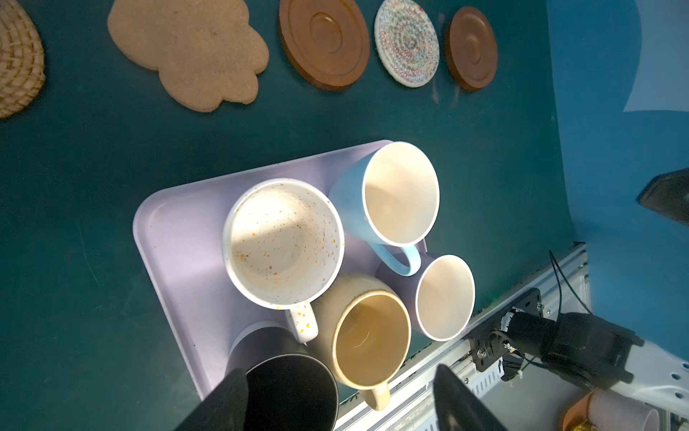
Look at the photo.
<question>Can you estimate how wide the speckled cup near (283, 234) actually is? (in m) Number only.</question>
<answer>0.086</answer>
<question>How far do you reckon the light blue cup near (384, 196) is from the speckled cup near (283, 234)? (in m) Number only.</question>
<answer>0.118</answer>
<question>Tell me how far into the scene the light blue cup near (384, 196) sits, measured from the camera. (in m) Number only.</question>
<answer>0.272</answer>
